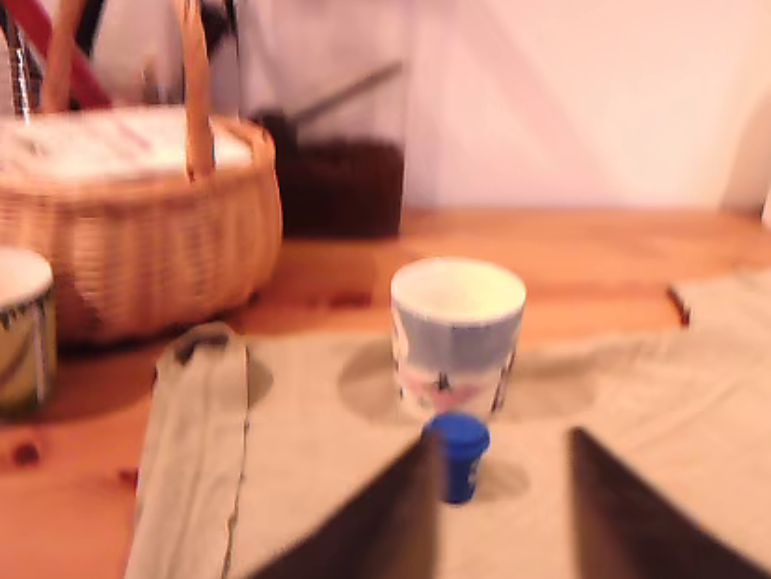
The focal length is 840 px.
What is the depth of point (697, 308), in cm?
67.4
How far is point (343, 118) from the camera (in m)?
0.803
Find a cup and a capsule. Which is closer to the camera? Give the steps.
Cup: pixel (457, 334), depth ≈ 47.5 cm
Capsule: pixel (457, 457), depth ≈ 42.5 cm
Compare the depths: 42.5 < 47.5
Closer to the camera: capsule
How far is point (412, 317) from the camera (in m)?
0.481
